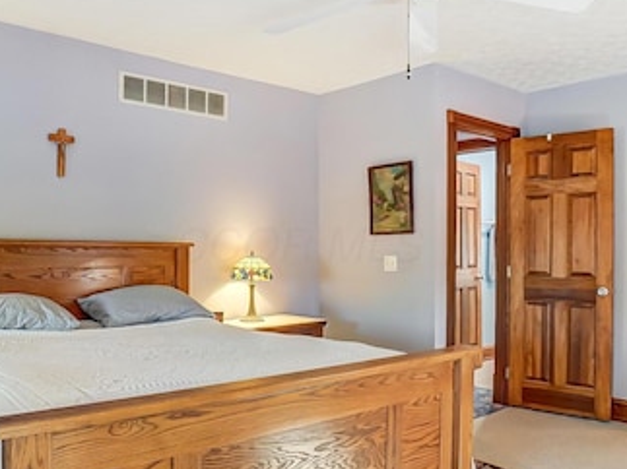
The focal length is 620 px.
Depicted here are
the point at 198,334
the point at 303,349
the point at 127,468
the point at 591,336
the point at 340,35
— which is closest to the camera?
the point at 127,468

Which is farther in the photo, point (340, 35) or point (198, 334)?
point (340, 35)

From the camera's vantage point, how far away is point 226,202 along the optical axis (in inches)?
181

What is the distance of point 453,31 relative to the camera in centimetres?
365

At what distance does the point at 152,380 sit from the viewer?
195 centimetres

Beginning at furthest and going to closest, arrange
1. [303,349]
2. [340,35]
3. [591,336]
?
[591,336] → [340,35] → [303,349]

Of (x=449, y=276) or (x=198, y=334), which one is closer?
(x=198, y=334)

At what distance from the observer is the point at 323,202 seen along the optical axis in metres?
5.15

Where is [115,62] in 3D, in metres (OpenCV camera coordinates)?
(-1.30, -1.12, 4.04)

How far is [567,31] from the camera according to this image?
3.63 meters

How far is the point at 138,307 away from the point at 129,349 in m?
0.96

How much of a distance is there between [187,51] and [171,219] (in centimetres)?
114

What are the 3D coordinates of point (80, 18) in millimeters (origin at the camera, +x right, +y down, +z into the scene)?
(-1318, -1220, 3475)

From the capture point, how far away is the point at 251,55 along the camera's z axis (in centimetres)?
413

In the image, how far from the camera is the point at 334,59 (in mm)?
4210

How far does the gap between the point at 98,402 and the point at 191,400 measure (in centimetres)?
24

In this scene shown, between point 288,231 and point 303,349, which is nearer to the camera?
point 303,349

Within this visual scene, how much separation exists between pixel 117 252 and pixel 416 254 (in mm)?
2031

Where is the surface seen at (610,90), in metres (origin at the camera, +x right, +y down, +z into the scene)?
(2.15, -1.05, 4.56)

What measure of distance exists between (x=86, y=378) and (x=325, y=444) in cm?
81

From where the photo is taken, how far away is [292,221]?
16.4 feet

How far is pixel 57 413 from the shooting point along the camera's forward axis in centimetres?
135

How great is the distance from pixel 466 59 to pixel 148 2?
2103 mm
